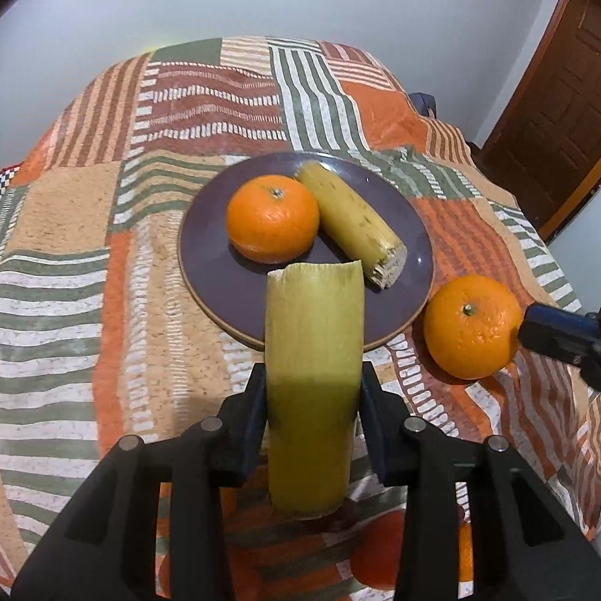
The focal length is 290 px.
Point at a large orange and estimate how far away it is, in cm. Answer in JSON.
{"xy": [271, 213], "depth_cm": 16.7}
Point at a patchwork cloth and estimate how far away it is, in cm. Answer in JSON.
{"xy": [78, 339], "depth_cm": 14.5}
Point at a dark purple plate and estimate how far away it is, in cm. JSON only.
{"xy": [227, 285], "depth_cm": 17.6}
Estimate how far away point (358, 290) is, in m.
0.099
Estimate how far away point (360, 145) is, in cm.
33.1
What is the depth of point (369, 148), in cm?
33.2
